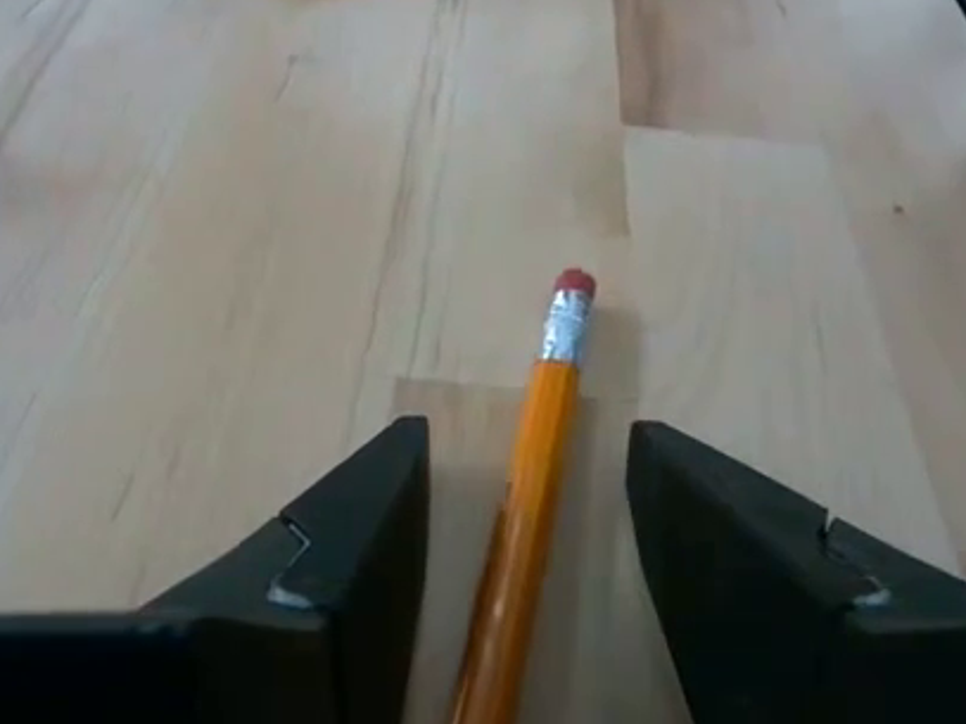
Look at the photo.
the orange pencil at <544, 380> distance along gripper axis	0.4 inches
offset from gripper axis to the orange pencil at <544, 380>	0.0 inches right, then 0.3 inches up
